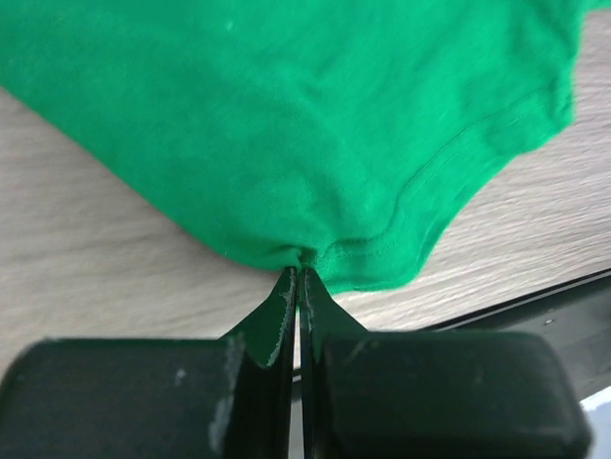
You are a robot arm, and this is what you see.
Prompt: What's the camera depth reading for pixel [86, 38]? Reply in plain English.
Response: Pixel [86, 38] sits about 9.8 centimeters away.

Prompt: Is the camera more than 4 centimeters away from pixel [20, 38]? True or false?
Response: True.

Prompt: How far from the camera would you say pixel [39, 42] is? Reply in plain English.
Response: Roughly 9.5 centimeters from the viewpoint.

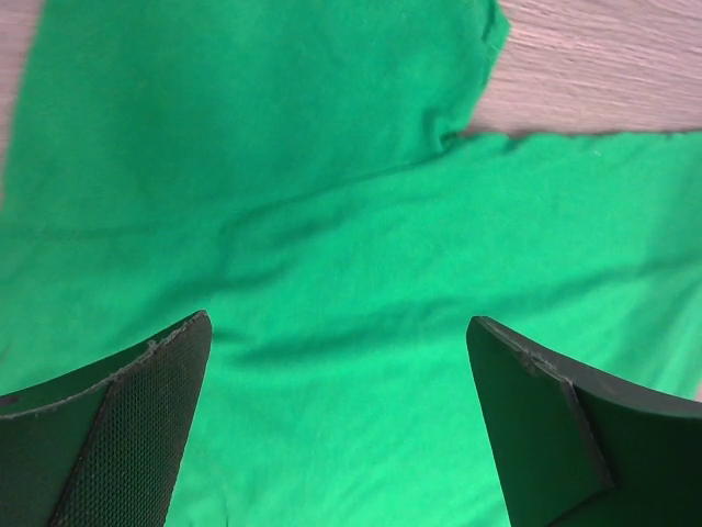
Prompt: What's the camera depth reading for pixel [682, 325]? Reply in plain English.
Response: Pixel [682, 325] sits about 41.0 centimeters away.

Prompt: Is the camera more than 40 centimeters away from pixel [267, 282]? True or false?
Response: False.

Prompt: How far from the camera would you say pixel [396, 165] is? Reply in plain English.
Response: Roughly 21.5 centimeters from the viewpoint.

